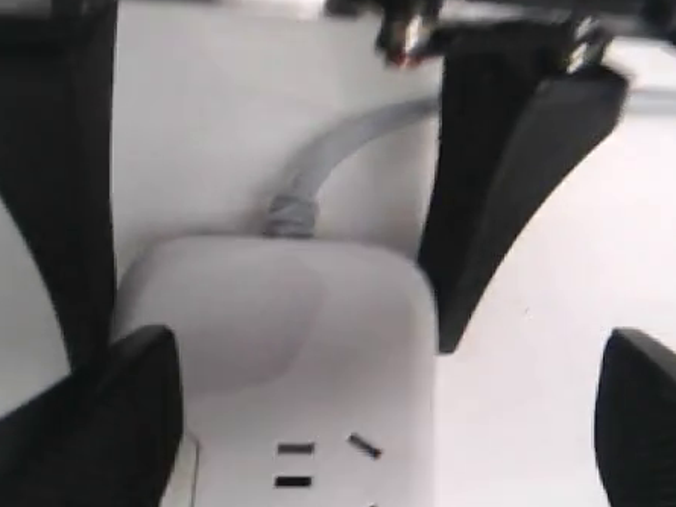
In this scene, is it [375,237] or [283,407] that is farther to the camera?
[375,237]

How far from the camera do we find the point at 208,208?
19.8cm

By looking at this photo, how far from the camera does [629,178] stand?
0.212m

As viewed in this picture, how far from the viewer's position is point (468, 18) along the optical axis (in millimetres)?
134

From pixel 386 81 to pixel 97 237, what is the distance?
100 millimetres

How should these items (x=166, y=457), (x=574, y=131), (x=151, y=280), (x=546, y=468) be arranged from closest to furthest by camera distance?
(x=166, y=457) < (x=574, y=131) < (x=151, y=280) < (x=546, y=468)

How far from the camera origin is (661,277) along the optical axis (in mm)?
205

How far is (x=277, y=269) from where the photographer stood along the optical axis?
0.551ft

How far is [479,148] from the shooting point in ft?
0.511

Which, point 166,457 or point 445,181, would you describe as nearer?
point 166,457

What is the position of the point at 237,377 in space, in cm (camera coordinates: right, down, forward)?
(-2.1, 2.6, 16.1)

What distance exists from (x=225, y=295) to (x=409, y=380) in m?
0.044

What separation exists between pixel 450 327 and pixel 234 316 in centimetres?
4.9

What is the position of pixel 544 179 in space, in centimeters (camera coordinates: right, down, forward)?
(4.2, -1.5, 15.0)

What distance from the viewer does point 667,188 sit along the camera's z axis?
0.213m

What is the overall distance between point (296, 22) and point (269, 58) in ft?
0.047

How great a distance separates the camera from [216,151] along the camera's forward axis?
0.203m

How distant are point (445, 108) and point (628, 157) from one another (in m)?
0.071

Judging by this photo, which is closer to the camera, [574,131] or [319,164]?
[574,131]

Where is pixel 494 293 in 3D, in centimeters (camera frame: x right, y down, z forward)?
(4.2, 1.1, 20.0)

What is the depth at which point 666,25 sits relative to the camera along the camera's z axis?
15.1 cm

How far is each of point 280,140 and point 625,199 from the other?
0.326ft

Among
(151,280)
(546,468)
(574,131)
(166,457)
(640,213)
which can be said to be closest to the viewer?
(166,457)
